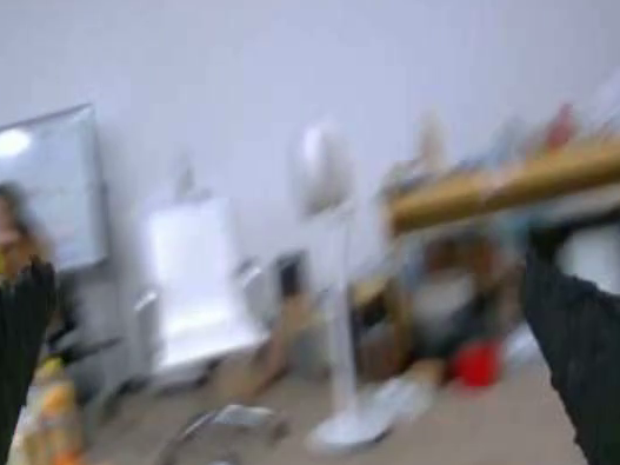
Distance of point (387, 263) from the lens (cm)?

Looks like 333.8 cm.

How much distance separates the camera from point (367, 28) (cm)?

That's 418.8 cm.

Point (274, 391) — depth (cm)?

347.6 cm or so.

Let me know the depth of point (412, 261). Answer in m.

It's about 3.668 m away.

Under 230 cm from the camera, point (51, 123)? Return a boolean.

False

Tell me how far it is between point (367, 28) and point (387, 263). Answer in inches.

Around 58.1 in.

